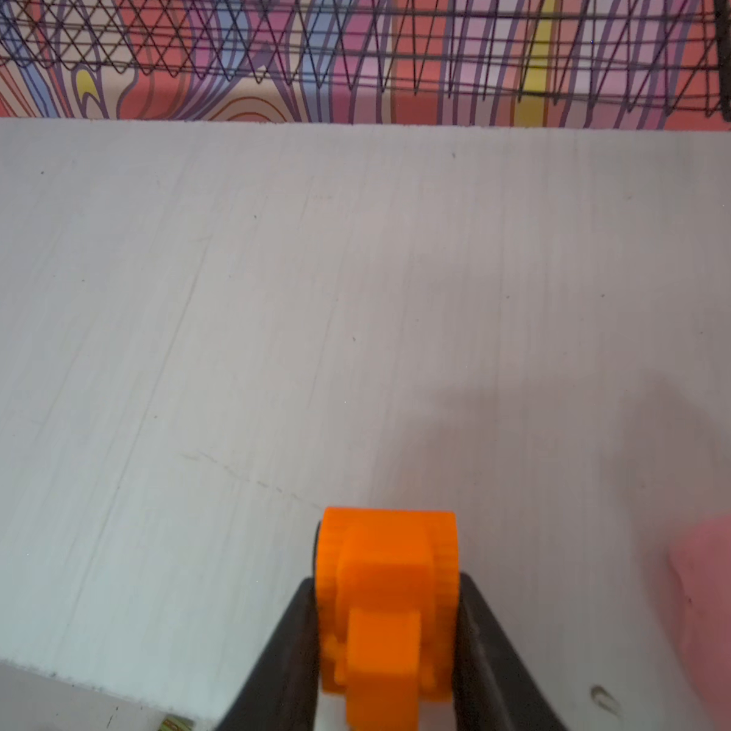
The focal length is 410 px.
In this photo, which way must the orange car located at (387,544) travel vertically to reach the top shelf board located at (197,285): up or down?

up

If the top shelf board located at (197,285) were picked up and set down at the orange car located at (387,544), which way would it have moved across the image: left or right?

right

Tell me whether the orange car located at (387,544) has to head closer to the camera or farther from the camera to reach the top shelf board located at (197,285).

farther

